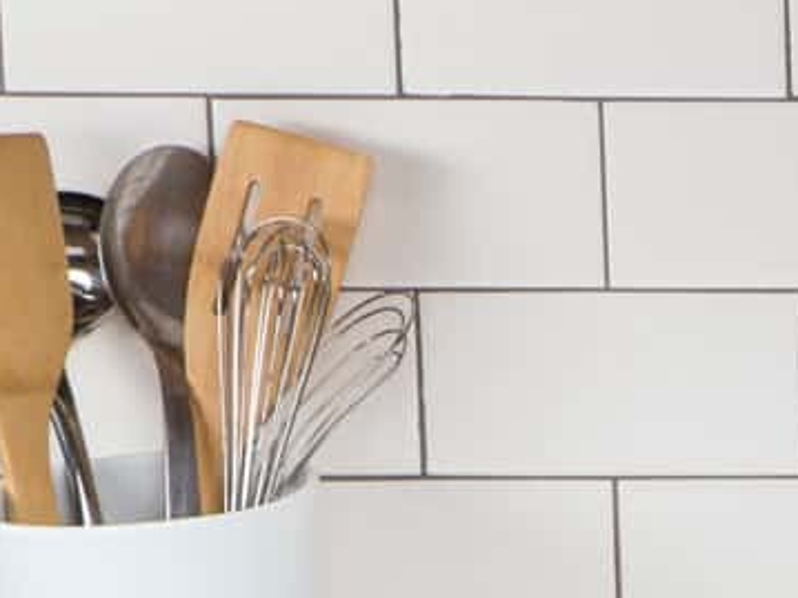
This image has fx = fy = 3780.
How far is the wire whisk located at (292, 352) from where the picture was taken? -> About 1.41 meters.
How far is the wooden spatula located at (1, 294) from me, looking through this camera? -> About 1.38 meters.
